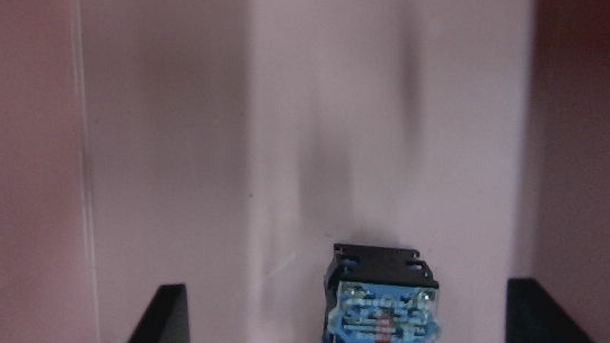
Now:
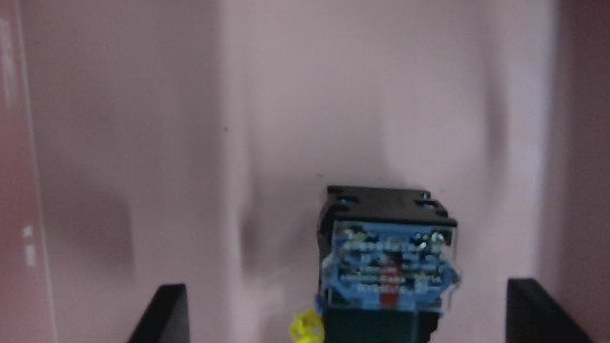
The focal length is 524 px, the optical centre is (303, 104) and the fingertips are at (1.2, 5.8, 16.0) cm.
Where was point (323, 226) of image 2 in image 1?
[329, 282]
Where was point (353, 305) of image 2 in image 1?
out of view
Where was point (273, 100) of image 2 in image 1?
[291, 173]
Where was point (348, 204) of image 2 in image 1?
[352, 265]
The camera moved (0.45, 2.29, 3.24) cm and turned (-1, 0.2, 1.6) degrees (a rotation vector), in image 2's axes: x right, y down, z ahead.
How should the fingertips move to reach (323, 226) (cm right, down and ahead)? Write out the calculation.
In image 1: (329, 282)
Lens distortion: small
With the camera's turn undone = (329, 282) rotated by (1, -0.2, -1.6) degrees = (332, 271)
Disparity in y = 271 - 226 = 45 px
Pixels from centre = 271 - 104 = 167 px
Depth = (focal length * move down - pixels from centre * move ahead) / disparity = (524 * 2.29 - 167 * 3.24) / 45 = (1199.96 - 541.08) / 45 = 658.88 / 45 = 14.6 cm
Right of the camera = (x - centre x) * depth / focal length = (323 - 303) * 14.6 / 524 = 0.6 cm
Down from the camera = (y - centre y) * depth / focal length = (226 - 104) * 14.6 / 524 = 3.4 cm
Offset = (right, down, depth) - fingertips = (0.6, 3.4, 14.6) - (1.2, 5.8, 16.0) = (-0.6, -2.4, -1.4) cm
Between the fingers? no
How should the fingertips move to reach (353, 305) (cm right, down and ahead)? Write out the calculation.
In image 1: out of view, so can't triangulate
Depth ~ 13.8 cm
Right of the camera = (x - centre x) * depth / focal length = (353 - 303) * 13.8 / 524 = 1.3 cm
Down from the camera = (y - centre y) * depth / focal length = (305 - 104) * 13.8 / 524 = 5.3 cm
Offset = (right, down, depth) - fingertips = (1.3, 5.3, 13.8) - (1.2, 5.8, 16.0) = (0.1, -0.5, -2.2) cm
Between the fingers? yes
